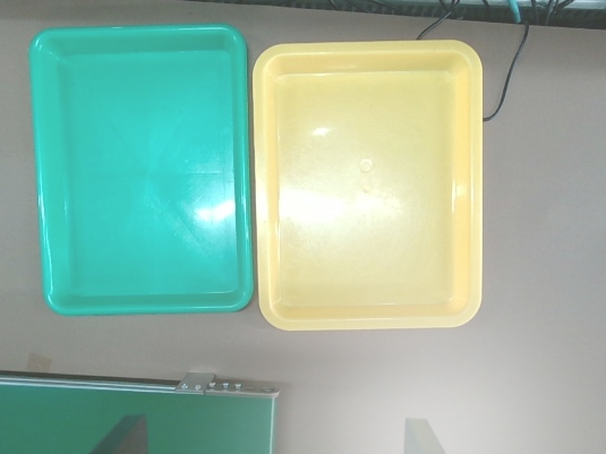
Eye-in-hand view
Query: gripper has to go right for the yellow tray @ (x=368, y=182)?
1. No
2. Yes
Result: 2.
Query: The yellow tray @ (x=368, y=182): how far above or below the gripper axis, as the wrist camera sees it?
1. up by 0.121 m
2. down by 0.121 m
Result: 1.
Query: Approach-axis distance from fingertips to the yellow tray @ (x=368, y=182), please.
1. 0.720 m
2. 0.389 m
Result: 2.
